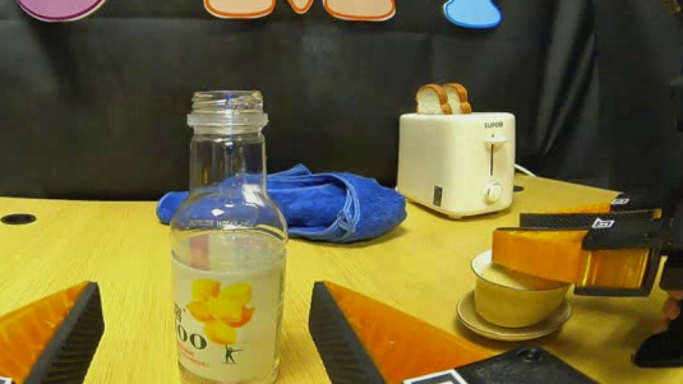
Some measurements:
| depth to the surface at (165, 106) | 545 millimeters |
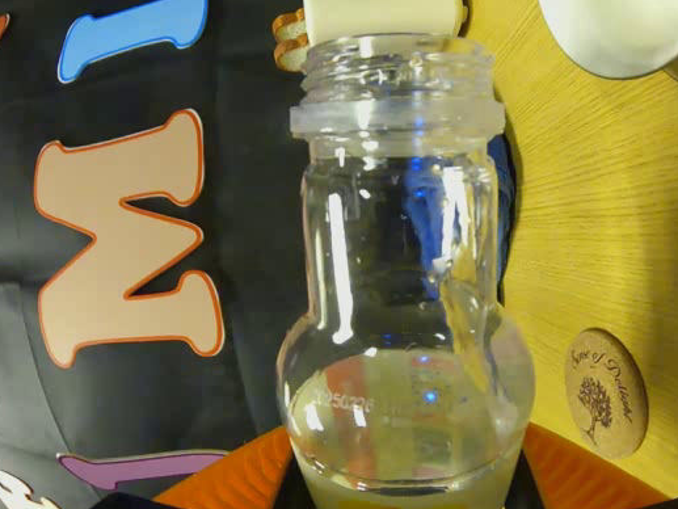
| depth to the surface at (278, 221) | 501 millimeters |
